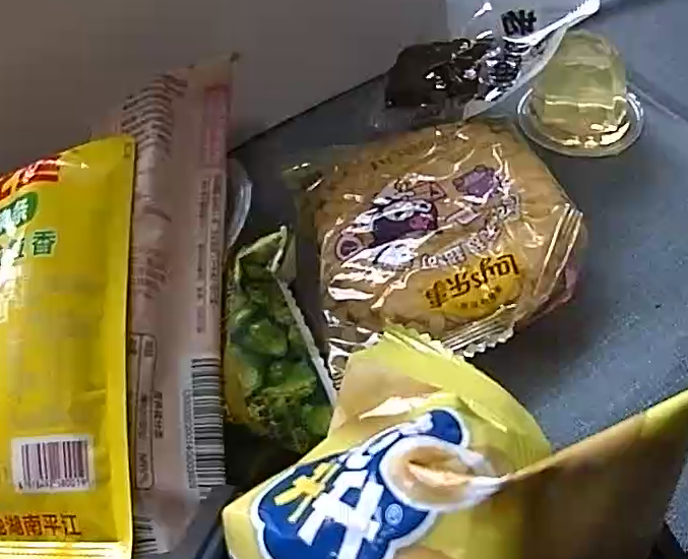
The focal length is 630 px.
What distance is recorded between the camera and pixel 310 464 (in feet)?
0.320

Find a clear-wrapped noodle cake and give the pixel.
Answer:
[442, 237]

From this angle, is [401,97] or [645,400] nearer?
[645,400]

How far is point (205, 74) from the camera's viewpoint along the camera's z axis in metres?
0.194

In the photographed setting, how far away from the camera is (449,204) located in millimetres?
179

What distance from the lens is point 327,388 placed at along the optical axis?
0.150 metres

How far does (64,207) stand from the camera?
0.484ft

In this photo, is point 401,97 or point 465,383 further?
point 401,97

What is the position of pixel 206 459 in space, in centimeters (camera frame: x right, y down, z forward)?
(-3.2, 4.1, 13.7)

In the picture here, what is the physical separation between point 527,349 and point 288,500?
0.096m

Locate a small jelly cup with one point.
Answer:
(584, 97)

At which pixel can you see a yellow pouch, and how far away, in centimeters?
[15, 361], 13.3 centimeters

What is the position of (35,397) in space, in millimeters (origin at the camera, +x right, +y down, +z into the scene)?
(-71, 25, 129)

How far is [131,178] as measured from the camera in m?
0.162

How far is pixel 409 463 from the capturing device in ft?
0.270

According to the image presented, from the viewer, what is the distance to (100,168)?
15.8 centimetres

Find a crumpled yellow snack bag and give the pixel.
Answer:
(431,543)

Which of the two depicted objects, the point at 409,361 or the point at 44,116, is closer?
the point at 409,361

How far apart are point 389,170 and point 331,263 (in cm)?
3.9

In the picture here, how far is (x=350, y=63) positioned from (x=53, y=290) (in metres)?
0.161

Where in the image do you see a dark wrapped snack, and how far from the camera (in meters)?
(452, 69), 0.216 meters
